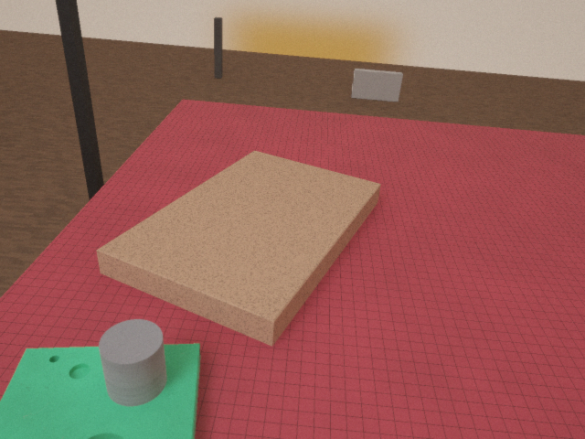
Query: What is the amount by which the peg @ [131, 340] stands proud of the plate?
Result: 3.0 cm
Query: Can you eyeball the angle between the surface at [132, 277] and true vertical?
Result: 0 degrees
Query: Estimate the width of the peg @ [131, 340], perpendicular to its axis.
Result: 2.9 cm
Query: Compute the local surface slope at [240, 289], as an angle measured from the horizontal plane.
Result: 0 degrees
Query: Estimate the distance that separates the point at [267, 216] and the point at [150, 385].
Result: 17.8 cm
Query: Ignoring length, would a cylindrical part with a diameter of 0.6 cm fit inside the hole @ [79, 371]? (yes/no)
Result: yes
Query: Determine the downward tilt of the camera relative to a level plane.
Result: 31 degrees
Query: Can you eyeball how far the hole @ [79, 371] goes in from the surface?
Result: 0.3 cm
